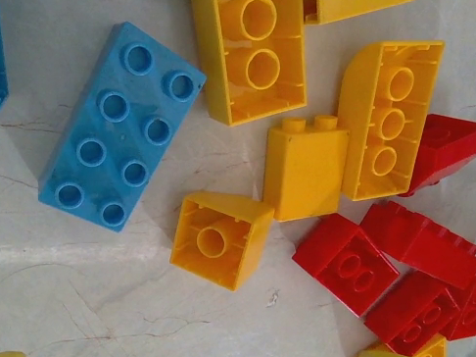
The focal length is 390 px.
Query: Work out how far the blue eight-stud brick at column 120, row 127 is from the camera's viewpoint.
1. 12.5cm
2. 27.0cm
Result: 1
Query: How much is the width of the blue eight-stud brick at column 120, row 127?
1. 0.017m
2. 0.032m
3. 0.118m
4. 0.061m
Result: 2
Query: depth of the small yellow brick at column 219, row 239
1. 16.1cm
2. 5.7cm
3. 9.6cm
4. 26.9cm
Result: 1
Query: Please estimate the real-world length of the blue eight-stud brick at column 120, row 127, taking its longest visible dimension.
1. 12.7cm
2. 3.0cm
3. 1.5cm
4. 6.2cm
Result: 4
